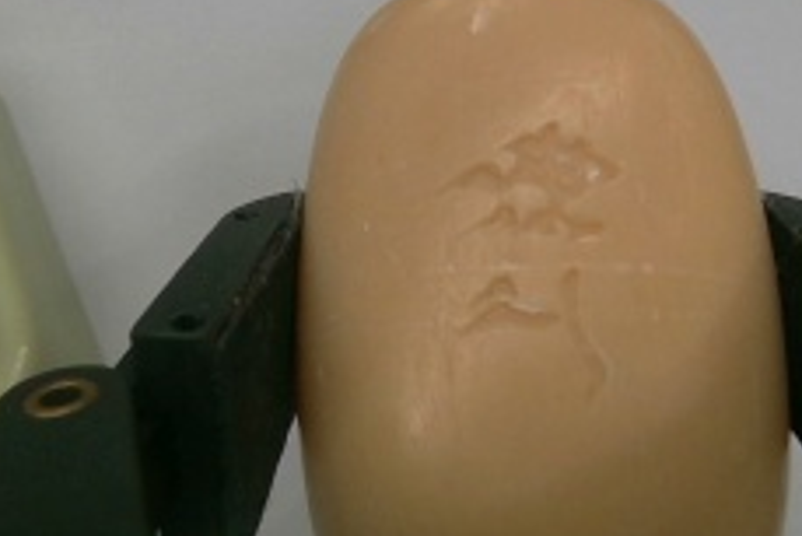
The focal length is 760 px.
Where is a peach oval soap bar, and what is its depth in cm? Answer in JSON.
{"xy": [544, 418], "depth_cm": 7.2}
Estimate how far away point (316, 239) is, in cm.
8.5
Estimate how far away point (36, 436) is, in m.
0.061
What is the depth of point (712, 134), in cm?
8.6
